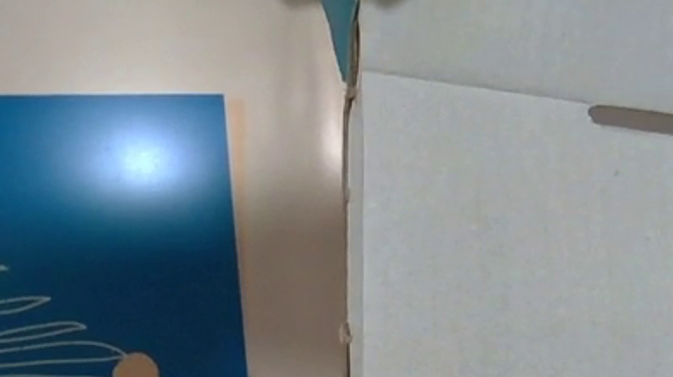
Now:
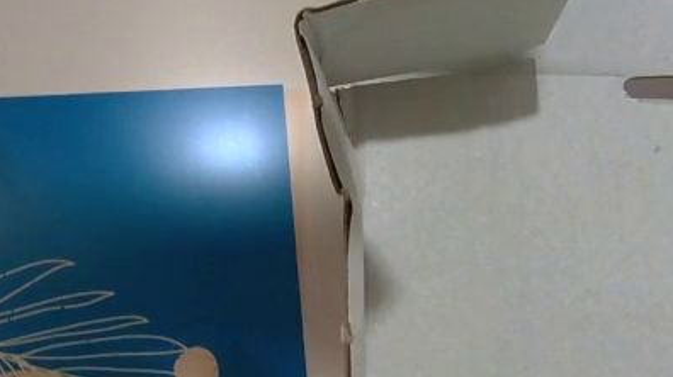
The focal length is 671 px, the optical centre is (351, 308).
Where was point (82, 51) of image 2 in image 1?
[16, 52]
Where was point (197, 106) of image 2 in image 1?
[136, 112]
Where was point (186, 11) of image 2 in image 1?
[125, 17]
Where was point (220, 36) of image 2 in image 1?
[160, 44]
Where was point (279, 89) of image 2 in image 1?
[220, 98]
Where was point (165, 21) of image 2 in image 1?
[104, 26]
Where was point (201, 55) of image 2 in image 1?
[141, 61]
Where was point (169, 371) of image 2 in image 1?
out of view
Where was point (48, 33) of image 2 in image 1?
out of view
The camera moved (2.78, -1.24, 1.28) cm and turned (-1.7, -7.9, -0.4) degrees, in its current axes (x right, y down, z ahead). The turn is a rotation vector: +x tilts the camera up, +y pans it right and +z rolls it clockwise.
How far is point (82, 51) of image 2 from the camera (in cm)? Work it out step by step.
In image 1: (16, 52)
Lens distortion: small
Without the rotation = (16, 52) rotated by (1.7, 7.9, 0.4) degrees = (123, 42)
Shift in x = 123 - 82 = 41 px
Pixels from centre = 123 - 351 = -228 px
Depth = (focal length * move right - pixels from centre * move ahead) / shift = (671 * 2.78 - (-228) * 1.28) / 41 = (1865.38 - (-291.84)) / 41 = 2157.22 / 41 = 52.6 cm
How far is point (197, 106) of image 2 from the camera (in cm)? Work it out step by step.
In image 1: (136, 112)
Lens distortion: small
Without the rotation = (136, 112) rotated by (1.7, 7.9, 0.4) degrees = (234, 96)
Shift in x = 234 - 197 = 37 px
Pixels from centre = 234 - 351 = -117 px
Depth = (focal length * move right - pixels from centre * move ahead) / shift = (671 * 2.78 - (-117) * 1.28) / 37 = (1865.38 - (-149.76)) / 37 = 2015.14 / 37 = 54.5 cm
